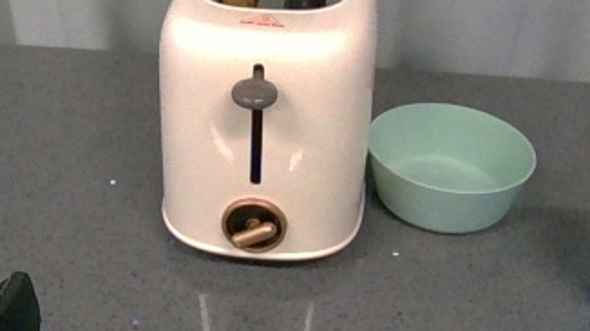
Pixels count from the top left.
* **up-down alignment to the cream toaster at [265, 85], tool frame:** Down 9 centimetres.
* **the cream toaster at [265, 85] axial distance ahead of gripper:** 27 centimetres.
